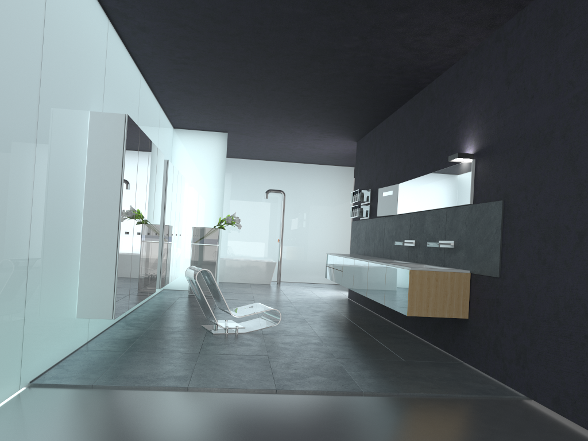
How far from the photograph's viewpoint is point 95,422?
3511 millimetres

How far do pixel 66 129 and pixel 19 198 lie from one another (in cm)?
116

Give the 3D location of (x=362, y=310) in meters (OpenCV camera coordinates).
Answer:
(1.38, 1.58, 10.21)

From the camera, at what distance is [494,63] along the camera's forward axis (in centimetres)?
569

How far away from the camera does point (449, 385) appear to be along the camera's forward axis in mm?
4965

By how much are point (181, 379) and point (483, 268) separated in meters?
3.40

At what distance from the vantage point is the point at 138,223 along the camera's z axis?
21.0ft

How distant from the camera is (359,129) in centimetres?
1096

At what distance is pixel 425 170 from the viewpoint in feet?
25.0

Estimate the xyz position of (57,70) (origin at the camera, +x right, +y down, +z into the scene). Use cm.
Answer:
(-207, -141, 446)

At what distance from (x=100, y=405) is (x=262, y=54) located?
485 cm

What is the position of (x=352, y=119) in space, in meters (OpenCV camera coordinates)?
(1.17, -2.23, 10.09)

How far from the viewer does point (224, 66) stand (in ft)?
24.3

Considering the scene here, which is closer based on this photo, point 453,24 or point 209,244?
point 453,24

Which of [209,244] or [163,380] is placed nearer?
[163,380]

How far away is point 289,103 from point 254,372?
5592 mm

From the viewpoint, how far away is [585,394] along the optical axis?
3.91m

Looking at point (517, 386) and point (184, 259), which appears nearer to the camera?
point (517, 386)

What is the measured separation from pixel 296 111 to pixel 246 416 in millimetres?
6981

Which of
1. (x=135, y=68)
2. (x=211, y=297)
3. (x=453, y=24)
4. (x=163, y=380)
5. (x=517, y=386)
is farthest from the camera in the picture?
(x=211, y=297)

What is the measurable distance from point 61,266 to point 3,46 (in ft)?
7.00

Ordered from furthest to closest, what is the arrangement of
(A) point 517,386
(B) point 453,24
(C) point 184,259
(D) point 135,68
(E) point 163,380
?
(C) point 184,259 > (D) point 135,68 > (B) point 453,24 > (A) point 517,386 > (E) point 163,380

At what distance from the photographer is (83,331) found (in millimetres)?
5711
